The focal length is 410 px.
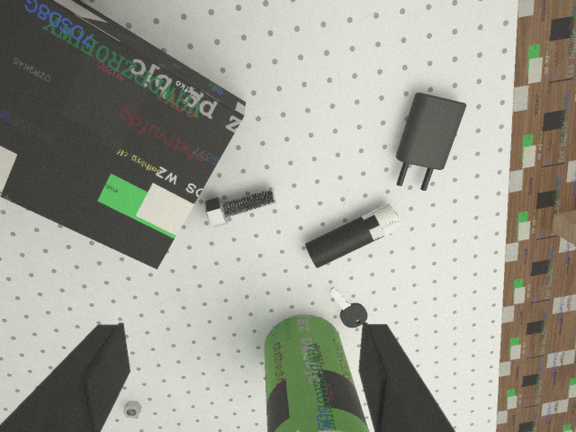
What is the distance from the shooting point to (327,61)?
27.3 centimetres

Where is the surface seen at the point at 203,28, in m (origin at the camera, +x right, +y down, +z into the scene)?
(-0.053, -0.118, 0.259)

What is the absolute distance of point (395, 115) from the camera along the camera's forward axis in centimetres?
28.9

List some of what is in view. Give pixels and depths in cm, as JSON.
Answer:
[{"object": "nut", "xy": [133, 411], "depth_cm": 36.5}, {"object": "box", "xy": [104, 127], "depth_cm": 20.9}, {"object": "can", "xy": [310, 379], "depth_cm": 27.2}, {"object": "battery", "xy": [353, 235], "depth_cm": 29.9}, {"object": "bolt", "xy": [236, 206], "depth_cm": 29.0}, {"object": "key", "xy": [349, 310], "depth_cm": 34.3}]

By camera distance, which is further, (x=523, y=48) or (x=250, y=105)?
(x=523, y=48)

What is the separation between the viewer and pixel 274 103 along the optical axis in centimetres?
28.0

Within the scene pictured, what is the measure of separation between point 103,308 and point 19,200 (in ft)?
0.445

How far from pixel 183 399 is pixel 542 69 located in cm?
134.4

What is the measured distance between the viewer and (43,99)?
202 millimetres

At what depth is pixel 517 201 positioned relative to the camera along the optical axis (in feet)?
4.505

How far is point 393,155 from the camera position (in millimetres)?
300

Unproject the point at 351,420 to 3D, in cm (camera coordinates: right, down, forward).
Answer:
(3.8, 12.3, 24.7)

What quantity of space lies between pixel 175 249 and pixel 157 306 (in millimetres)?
53

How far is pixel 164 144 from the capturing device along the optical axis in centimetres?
21.4

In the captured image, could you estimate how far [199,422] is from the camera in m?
0.379

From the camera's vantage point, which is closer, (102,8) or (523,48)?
(102,8)

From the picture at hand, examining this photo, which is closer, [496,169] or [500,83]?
[500,83]
